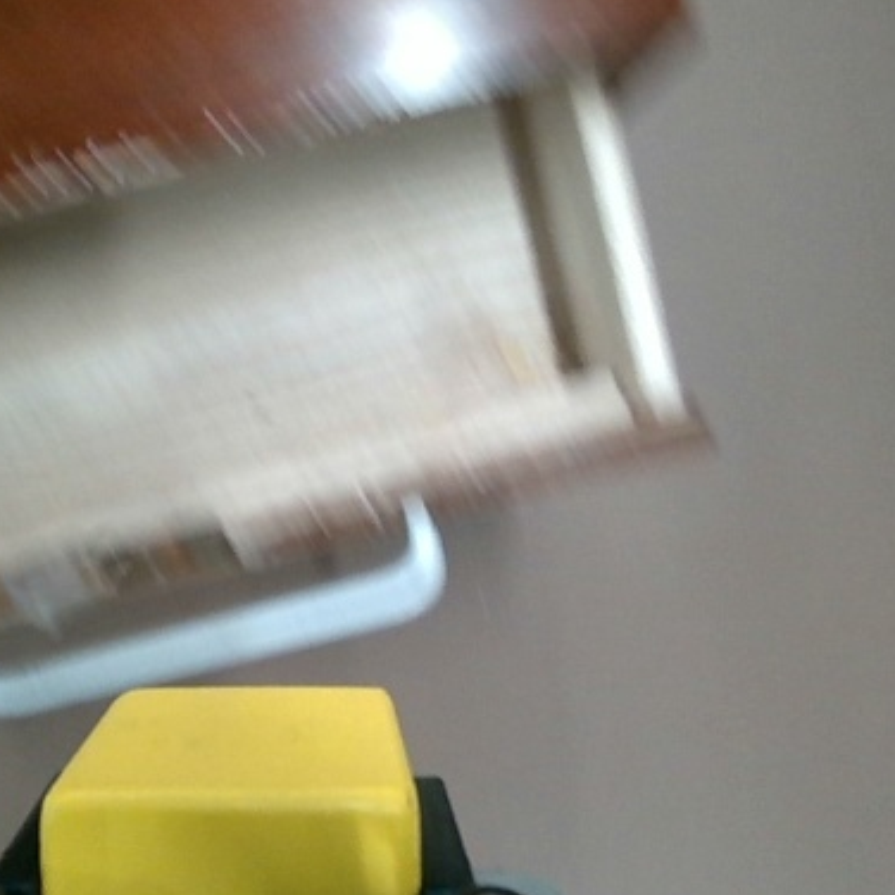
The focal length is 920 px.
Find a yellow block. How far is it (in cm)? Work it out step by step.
Position in the image: (232, 831)
Edge pixels: (44, 873), (417, 873)
Apparent size = 417 − 44 = 373 px
Physical size ≈ 5.0 cm
Depth = focal length × physical size / apparent size = 920 × 5.0 / 373 = 12.3 cm
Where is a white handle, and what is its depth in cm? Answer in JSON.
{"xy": [386, 596], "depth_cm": 31.8}
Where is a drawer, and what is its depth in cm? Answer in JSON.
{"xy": [205, 370], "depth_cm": 33.0}
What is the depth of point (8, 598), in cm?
27.6
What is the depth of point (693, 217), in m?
0.456
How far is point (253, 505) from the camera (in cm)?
27.7
